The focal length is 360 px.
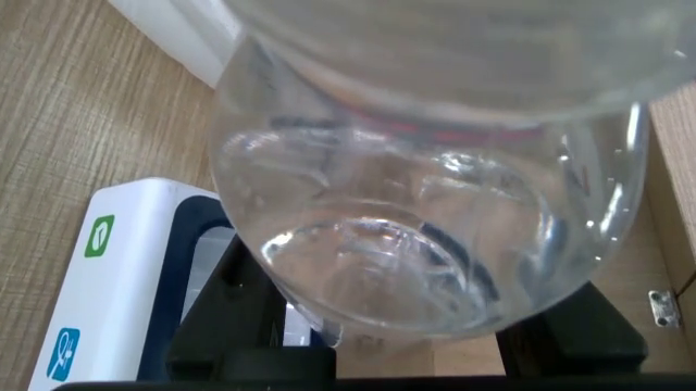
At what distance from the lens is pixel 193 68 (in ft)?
0.739

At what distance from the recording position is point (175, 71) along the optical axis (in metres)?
0.219

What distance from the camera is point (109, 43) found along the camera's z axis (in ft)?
0.607

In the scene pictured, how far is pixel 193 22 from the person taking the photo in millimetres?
205
